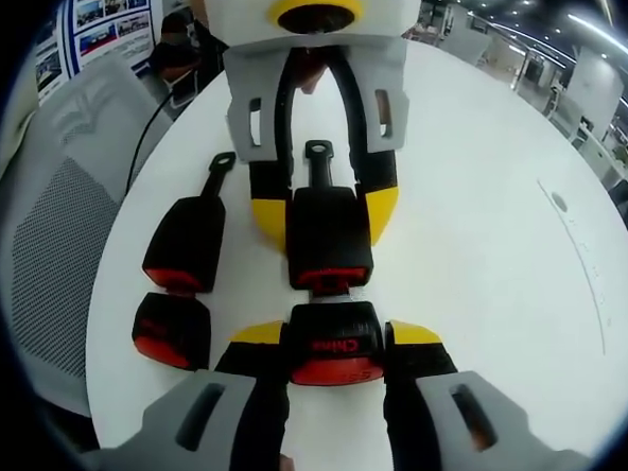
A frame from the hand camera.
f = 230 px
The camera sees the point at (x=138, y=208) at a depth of 19.3 cm.
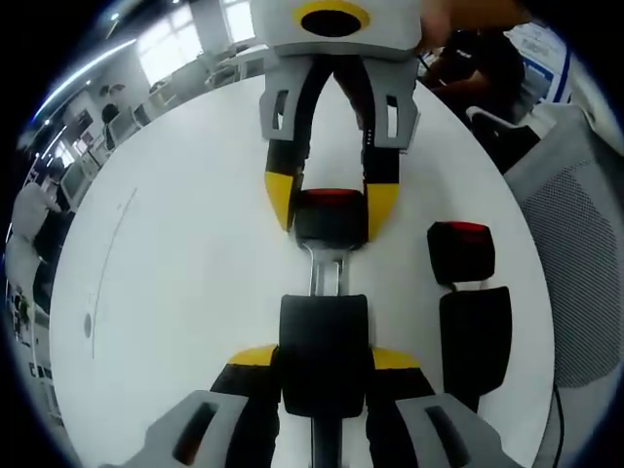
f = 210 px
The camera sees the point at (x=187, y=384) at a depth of 11.4 cm.
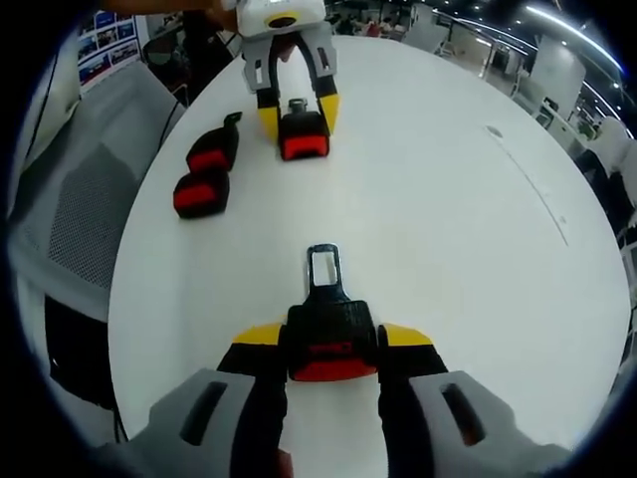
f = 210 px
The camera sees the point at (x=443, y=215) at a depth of 18.4 cm.
